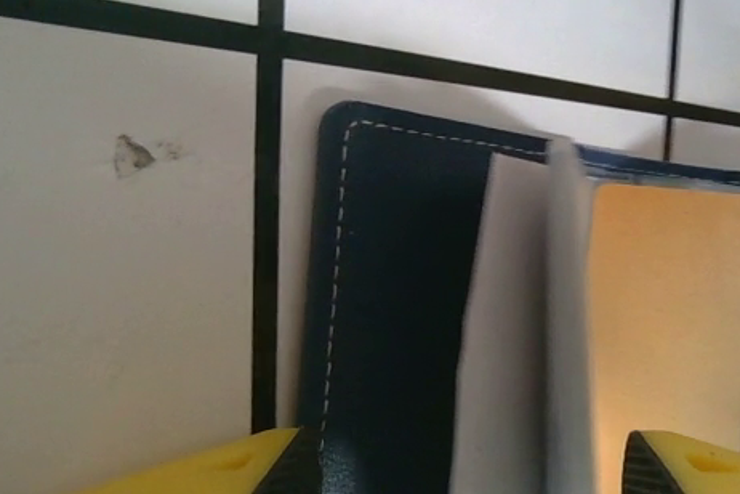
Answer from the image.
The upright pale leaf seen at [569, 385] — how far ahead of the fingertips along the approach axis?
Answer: Roughly 2.2 cm.
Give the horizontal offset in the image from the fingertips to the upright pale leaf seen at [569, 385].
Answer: For the upright pale leaf seen at [569, 385]: 1.8 cm to the right.
